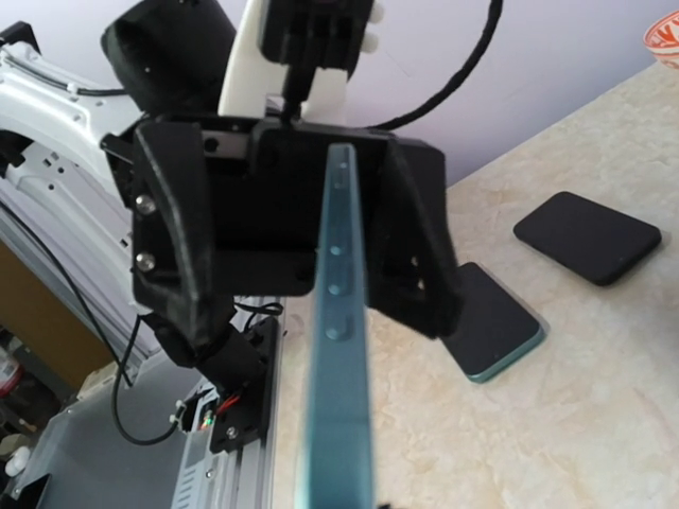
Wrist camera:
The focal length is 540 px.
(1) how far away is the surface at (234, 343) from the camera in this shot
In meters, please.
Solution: 0.572 m
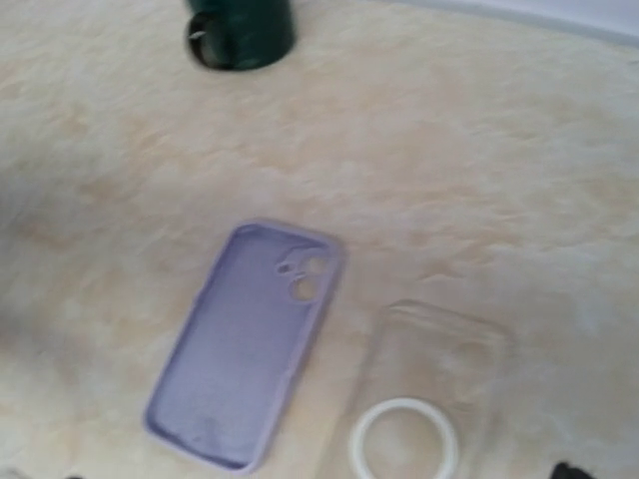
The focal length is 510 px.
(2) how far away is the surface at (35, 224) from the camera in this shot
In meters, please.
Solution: 0.375 m
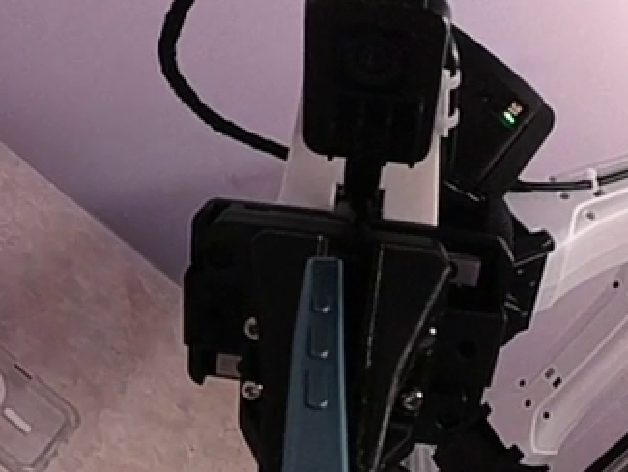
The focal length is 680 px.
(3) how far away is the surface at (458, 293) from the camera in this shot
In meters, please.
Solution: 0.210 m
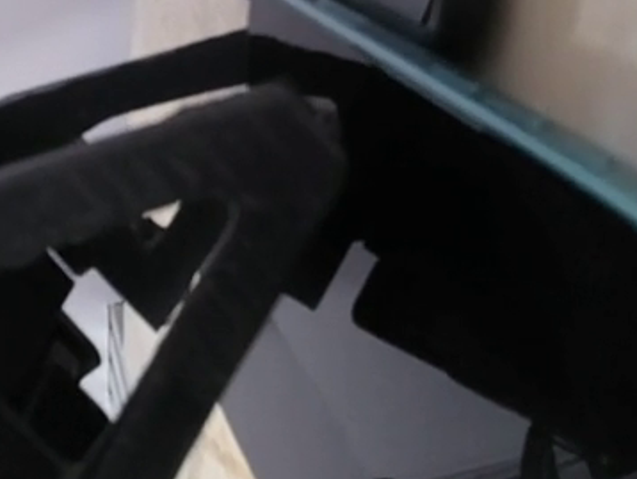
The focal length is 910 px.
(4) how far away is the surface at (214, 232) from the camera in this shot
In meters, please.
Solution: 0.211 m
